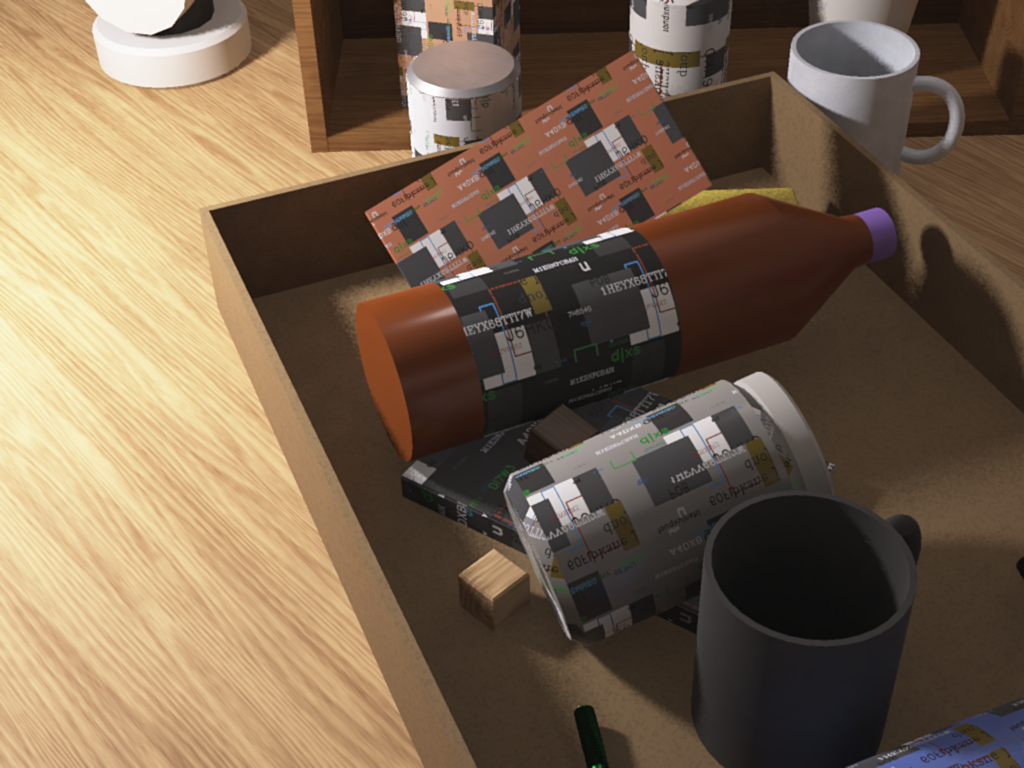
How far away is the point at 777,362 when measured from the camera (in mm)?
870

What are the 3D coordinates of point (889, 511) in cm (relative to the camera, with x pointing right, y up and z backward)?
(20.0, -6.8, -77.3)

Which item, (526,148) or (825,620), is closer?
(825,620)

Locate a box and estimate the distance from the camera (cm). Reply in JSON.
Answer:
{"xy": [546, 180], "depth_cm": 85.1}

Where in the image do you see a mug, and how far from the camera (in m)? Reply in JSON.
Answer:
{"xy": [808, 594], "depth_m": 0.682}

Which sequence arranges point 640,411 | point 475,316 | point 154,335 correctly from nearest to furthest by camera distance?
1. point 475,316
2. point 640,411
3. point 154,335

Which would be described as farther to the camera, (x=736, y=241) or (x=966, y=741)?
(x=736, y=241)

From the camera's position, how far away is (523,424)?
78.6 centimetres

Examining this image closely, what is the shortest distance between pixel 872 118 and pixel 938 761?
515 millimetres

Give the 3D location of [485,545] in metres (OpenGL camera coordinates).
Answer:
(-0.014, -0.084, -0.761)

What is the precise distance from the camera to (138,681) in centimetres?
70.2

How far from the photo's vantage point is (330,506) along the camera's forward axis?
0.71 meters

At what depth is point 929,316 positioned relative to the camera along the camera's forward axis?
892mm

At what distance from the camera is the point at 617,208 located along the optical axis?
0.85 metres

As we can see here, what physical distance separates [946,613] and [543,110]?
0.36m

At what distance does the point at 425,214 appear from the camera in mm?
849

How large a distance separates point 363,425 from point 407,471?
64 millimetres

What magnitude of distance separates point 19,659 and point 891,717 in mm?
419

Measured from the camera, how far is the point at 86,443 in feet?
2.74
